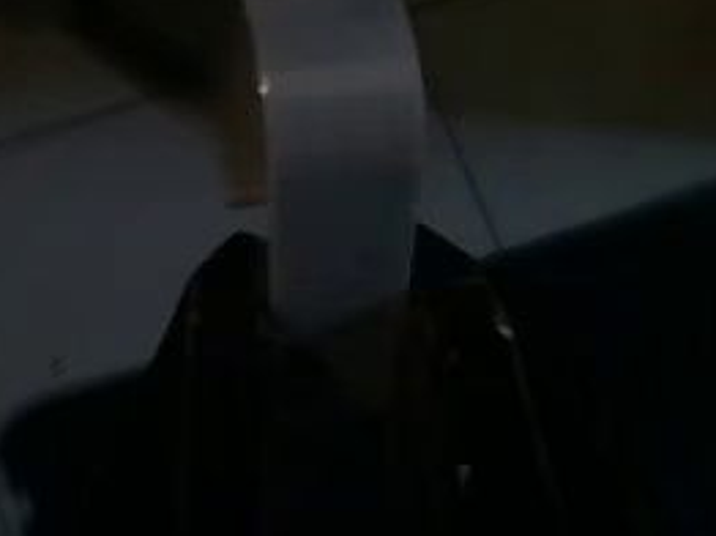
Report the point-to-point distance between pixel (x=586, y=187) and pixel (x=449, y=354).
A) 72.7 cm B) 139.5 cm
A) 72.7 cm
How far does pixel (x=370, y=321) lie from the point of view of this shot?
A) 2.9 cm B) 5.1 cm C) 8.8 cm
C) 8.8 cm
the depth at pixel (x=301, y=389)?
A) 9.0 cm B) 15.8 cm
A) 9.0 cm
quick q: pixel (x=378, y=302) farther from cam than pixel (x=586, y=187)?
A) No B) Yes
A) No
